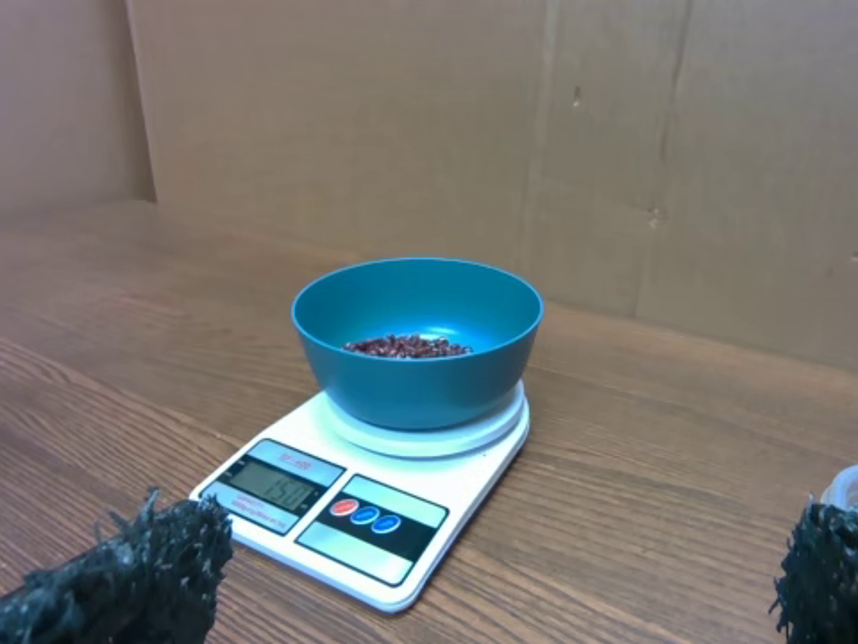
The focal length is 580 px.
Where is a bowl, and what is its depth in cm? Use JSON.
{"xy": [460, 301], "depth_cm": 47.1}
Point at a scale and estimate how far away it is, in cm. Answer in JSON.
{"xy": [349, 498], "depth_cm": 33.7}
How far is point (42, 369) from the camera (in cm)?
47.7
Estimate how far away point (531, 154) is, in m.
0.639
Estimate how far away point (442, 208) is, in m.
0.711
